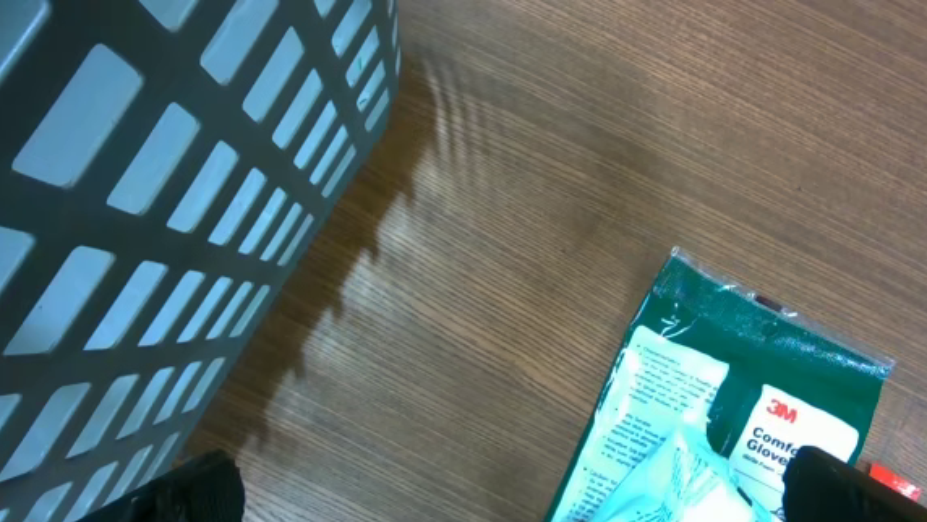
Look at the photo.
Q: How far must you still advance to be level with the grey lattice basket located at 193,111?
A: Estimated 55 millimeters.
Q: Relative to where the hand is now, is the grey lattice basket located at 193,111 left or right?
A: Looks like left.
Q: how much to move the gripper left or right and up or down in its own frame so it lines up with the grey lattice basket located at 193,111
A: The gripper should go 74 millimeters left and 57 millimeters up.
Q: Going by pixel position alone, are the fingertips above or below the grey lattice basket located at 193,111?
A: In the 2D image, the fingertips are below the grey lattice basket located at 193,111.
